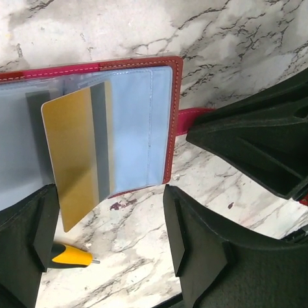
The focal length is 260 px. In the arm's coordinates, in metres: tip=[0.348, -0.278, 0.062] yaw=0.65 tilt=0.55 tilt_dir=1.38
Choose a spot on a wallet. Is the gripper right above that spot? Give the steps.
Wallet: at (137, 126)
Where the gripper would land: (97, 171)
Gap right in the picture ≈ 0.033 m
Gap up in the picture ≈ 0.022 m
Picture right, in the arm's axes = (cos(yaw), sin(yaw)) = (cos(0.65), sin(0.65)) = (0.796, 0.605)
Picture up, in the arm's axes = (-sin(yaw), cos(yaw)) = (-0.605, 0.796)
Move = gap right × picture right + gap up × picture up = 0.033 × (0.796, 0.605) + 0.022 × (-0.605, 0.796) = (0.013, 0.037) m
Target = tip + move = (0.348, -0.278) + (0.013, 0.037) = (0.361, -0.241) m
Distance to move = √(0.013² + 0.037²) = 0.039 m
Lined up (within 0.02 m)? 0.039 ≥ 0.02, so no
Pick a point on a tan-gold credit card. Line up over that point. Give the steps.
Tan-gold credit card: at (75, 152)
Where the gripper would land: (97, 171)
Gap right in the picture ≈ -0.015 m
Gap up in the picture ≈ 0.020 m
Picture right, in the arm's axes = (cos(yaw), sin(yaw)) = (cos(0.65), sin(0.65)) = (0.796, 0.605)
Picture up, in the arm's axes = (-sin(yaw), cos(yaw)) = (-0.605, 0.796)
Move = gap right × picture right + gap up × picture up = -0.015 × (0.796, 0.605) + 0.020 × (-0.605, 0.796) = (-0.024, 0.007) m
Target = tip + move = (0.348, -0.278) + (-0.024, 0.007) = (0.324, -0.271) m
Distance to move = √((-0.024)² + 0.007²) = 0.025 m
Lined up before the move (within 0.02 m)? 0.025 ≥ 0.02, so no
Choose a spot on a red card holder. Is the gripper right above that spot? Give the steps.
Red card holder: at (140, 68)
Where the gripper would land: (97, 171)
Gap right in the picture ≈ 0.035 m
Gap up in the picture ≈ 0.060 m
Picture right, in the arm's axes = (cos(yaw), sin(yaw)) = (cos(0.65), sin(0.65)) = (0.796, 0.605)
Picture up, in the arm's axes = (-sin(yaw), cos(yaw)) = (-0.605, 0.796)
Move = gap right × picture right + gap up × picture up = 0.035 × (0.796, 0.605) + 0.060 × (-0.605, 0.796) = (-0.008, 0.069) m
Target = tip + move = (0.348, -0.278) + (-0.008, 0.069) = (0.340, -0.209) m
Distance to move = √((-0.008)² + 0.069²) = 0.069 m
Lined up (within 0.02 m)? 0.069 ≥ 0.02, so no
